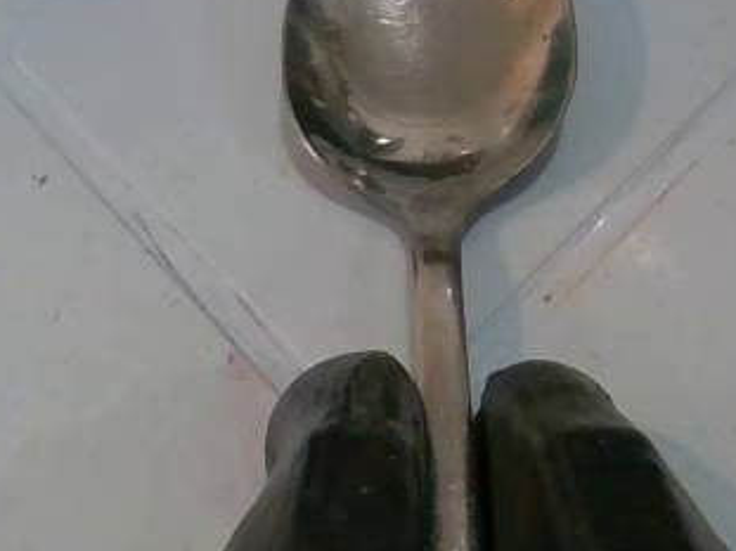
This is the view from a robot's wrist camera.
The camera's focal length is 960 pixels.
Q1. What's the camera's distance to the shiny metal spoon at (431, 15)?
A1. about 5.2 in

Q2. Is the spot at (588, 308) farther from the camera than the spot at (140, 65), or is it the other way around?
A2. the spot at (140, 65)

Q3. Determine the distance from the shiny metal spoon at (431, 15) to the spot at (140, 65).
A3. about 1.9 in

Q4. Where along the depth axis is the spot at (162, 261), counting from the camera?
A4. about 4.9 in

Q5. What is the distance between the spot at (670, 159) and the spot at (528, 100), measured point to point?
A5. about 0.8 in

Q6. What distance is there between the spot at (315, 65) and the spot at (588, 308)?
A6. about 2.0 in

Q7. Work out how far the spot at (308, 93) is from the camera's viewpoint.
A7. about 5.3 in

